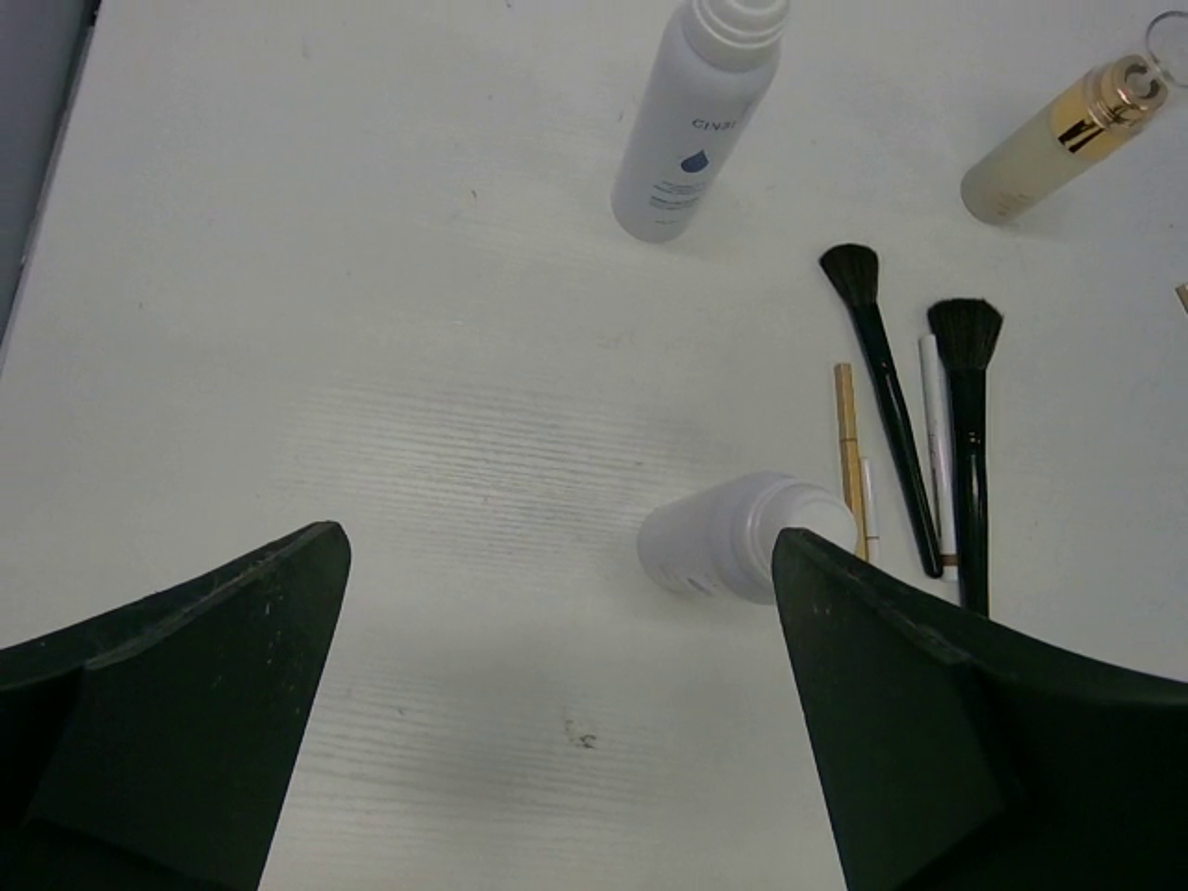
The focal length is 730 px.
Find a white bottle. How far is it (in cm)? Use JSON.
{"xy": [719, 47], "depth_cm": 23.5}
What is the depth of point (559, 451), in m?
0.344
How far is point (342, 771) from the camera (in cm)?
30.8
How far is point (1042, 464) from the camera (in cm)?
37.5
